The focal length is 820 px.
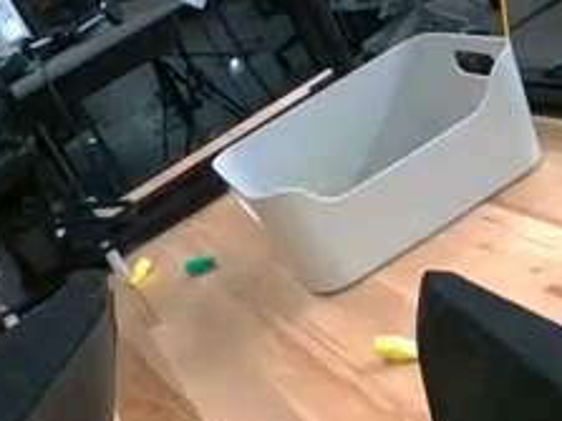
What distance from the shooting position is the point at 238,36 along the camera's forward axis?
3.448m

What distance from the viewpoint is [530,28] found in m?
3.271

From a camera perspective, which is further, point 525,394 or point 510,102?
point 510,102

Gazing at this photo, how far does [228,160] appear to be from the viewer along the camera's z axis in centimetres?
59.4

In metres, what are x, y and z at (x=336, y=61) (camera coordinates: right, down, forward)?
(0.047, -0.133, 0.727)

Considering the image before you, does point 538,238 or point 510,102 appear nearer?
point 538,238

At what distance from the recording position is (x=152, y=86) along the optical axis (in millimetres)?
3415

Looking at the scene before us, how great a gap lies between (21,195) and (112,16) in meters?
0.532

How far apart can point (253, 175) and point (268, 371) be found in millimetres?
173

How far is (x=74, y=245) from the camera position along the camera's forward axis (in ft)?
2.429

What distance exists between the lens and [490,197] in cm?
53.6

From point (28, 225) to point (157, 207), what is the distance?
0.127m

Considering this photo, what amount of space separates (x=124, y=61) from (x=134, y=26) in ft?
0.173

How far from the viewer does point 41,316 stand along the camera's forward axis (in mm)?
86

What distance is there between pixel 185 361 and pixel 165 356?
0.025 meters

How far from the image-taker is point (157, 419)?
0.486 metres

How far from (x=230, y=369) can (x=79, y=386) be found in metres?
0.427

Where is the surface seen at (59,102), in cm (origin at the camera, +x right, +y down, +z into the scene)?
(-31.1, -15.1, 110.9)

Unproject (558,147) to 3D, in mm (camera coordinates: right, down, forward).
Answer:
(179, -42, 553)

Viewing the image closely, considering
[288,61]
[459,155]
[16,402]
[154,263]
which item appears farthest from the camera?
[288,61]

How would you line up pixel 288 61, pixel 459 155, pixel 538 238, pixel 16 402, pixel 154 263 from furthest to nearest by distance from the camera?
1. pixel 288 61
2. pixel 154 263
3. pixel 459 155
4. pixel 538 238
5. pixel 16 402

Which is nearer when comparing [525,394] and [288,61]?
[525,394]

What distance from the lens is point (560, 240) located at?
0.460 meters
